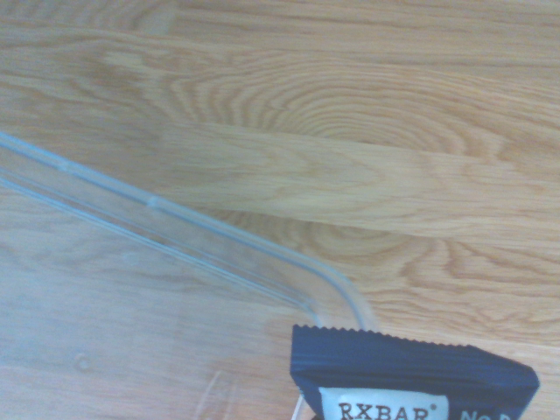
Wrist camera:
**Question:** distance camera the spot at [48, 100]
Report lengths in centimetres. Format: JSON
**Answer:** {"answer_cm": 31.0}

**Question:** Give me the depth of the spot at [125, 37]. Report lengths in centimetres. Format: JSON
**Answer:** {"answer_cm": 31.7}

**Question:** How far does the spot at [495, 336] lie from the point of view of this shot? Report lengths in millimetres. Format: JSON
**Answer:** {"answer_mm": 291}

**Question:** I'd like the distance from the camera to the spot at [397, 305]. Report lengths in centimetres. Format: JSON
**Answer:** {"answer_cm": 29.3}

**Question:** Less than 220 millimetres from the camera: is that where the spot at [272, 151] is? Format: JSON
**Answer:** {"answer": false}

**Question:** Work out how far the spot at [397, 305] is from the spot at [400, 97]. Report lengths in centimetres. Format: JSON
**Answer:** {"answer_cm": 12.1}

